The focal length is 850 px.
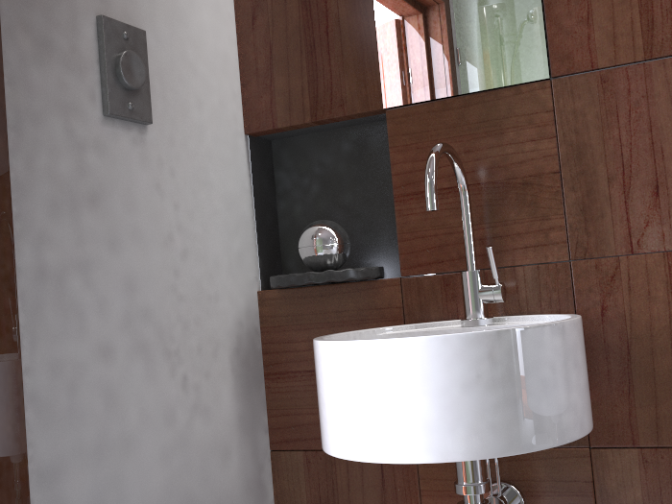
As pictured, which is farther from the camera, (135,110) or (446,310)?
(446,310)

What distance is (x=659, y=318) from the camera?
1.38 m

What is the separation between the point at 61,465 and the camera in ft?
4.02

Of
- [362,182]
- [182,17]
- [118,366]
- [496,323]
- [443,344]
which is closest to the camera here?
[443,344]

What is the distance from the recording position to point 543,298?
4.79 ft

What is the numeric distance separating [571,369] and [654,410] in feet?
0.95

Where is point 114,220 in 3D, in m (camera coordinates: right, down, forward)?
(-0.35, -0.05, 1.37)

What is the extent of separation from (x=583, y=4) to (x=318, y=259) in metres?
0.66

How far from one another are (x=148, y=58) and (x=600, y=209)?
0.82 m

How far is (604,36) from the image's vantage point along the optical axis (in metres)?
1.41

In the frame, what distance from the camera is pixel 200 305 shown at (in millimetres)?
1549

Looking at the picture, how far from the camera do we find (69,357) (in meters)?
1.26

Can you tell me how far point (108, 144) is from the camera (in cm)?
138

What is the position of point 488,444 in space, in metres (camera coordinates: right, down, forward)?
(0.20, 0.25, 1.11)

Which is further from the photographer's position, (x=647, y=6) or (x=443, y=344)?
(x=647, y=6)

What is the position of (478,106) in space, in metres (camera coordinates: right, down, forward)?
(0.26, -0.26, 1.52)

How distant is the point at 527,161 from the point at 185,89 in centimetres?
64

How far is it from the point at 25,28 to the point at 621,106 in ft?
3.09

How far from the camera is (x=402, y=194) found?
5.19 ft

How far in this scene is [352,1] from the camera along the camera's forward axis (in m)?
1.63

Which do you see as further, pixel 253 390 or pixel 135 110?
pixel 253 390

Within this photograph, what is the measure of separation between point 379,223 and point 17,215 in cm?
75

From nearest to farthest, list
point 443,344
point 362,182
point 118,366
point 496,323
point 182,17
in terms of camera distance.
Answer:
point 443,344
point 118,366
point 496,323
point 182,17
point 362,182
